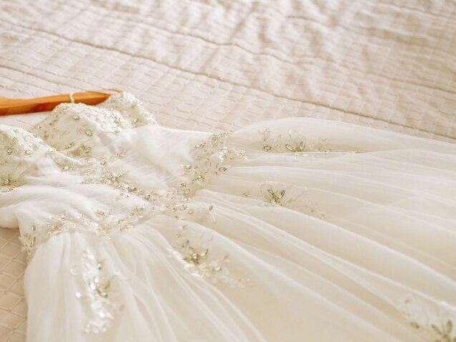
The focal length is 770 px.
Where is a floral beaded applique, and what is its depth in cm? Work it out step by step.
Pixel: (96, 293)
Edges: (88, 250), (104, 331)
Apparent size = √((104 - 88)² + (331 - 250)²) = 83 px
Physical size ≈ 10.7 cm
Distance from the camera = focal length · physical size / apparent size = 770 · 10.7 / 83 = 99.3 cm
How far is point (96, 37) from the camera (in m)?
1.629
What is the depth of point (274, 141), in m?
1.192
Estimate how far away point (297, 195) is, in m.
1.061
